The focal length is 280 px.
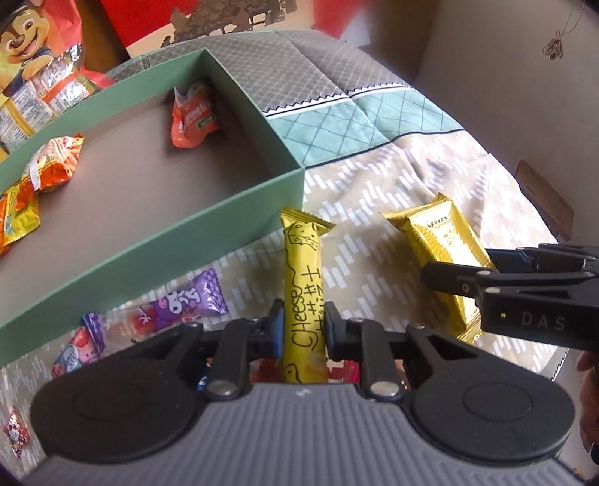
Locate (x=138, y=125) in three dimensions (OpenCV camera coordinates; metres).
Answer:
(-0.187, -0.132, 0.261)

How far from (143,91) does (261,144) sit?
0.184m

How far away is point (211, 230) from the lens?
16.4 cm

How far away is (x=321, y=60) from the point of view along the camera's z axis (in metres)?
0.329

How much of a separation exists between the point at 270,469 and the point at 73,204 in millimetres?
293

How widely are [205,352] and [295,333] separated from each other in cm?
4.9

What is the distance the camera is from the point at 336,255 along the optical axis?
0.658ft

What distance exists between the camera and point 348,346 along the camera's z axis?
0.098 metres

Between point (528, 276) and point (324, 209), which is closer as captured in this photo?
point (528, 276)

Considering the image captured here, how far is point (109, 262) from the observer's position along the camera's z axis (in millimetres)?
130

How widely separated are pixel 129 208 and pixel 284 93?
208 millimetres

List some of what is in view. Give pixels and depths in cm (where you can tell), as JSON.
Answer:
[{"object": "small red candy", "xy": [14, 437]}, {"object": "long yellow cheese stick packet", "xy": [301, 276], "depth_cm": 14.7}, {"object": "red-orange packet", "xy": [192, 119], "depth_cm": 24.6}, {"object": "green box", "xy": [157, 239], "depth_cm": 14.1}, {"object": "purple candy packet", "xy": [179, 310], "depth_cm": 16.5}]

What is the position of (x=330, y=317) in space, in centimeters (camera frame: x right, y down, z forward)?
(1.2, 3.4, 11.9)

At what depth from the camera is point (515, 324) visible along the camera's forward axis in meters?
0.086

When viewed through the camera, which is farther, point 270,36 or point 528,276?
point 270,36

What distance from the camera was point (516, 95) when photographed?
2.353 ft

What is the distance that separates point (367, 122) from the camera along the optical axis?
27.0 cm

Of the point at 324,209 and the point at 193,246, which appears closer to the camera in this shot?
the point at 193,246
